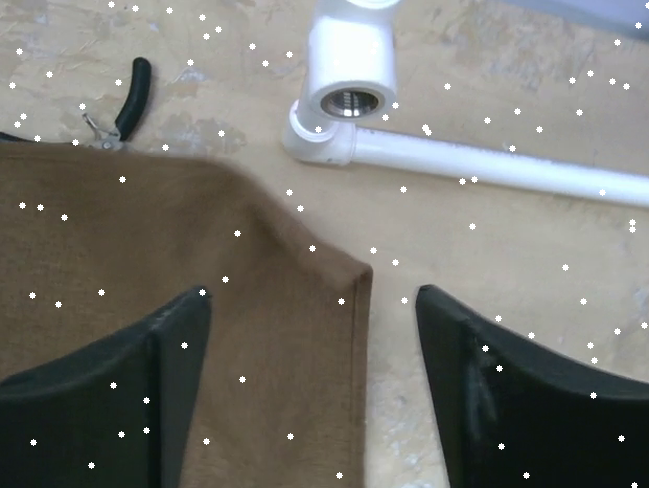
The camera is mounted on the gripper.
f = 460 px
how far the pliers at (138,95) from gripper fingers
About 23.8 centimeters
